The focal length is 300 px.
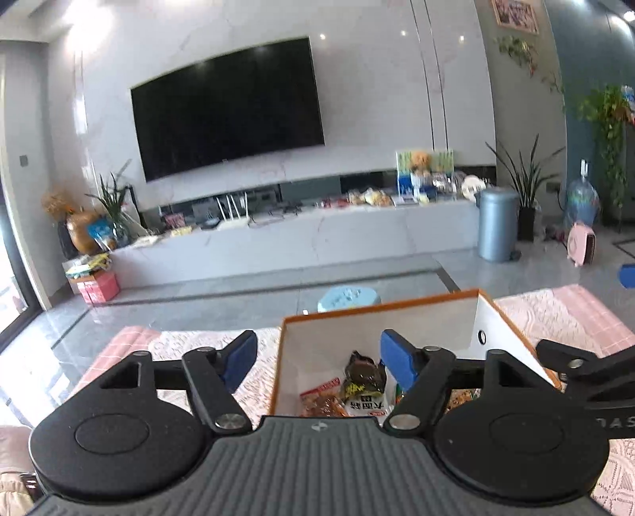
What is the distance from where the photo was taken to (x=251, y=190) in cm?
181.9

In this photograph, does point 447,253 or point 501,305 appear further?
point 447,253

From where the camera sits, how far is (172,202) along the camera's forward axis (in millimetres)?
1858

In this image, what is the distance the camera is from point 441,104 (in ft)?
5.123

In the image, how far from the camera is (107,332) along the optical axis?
138.7cm

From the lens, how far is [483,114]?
1.566m

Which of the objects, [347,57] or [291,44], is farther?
[347,57]

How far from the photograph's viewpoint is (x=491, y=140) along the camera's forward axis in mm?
1639

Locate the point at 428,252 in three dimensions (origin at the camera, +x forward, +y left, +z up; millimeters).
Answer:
(1711, -657, 78)

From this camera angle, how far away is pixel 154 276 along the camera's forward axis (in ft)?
5.881

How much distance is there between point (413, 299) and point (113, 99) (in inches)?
90.53

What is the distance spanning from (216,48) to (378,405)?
2008 millimetres

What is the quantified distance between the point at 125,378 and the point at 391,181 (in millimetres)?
1905

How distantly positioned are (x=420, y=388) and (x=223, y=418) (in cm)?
5.3

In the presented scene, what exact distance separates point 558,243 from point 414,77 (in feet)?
4.815

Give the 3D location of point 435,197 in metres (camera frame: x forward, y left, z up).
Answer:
(1.646, -0.694, 0.405)

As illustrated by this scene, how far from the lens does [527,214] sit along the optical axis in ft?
5.317

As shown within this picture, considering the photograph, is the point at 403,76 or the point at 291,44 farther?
the point at 403,76

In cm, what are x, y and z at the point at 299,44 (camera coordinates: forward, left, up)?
(133.2, 11.0, 124.8)

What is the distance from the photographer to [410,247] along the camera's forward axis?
170.1 cm

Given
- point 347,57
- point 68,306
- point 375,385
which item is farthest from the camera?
point 68,306

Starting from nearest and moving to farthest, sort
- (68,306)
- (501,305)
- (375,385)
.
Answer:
(375,385)
(501,305)
(68,306)

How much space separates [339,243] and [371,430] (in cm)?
165.4
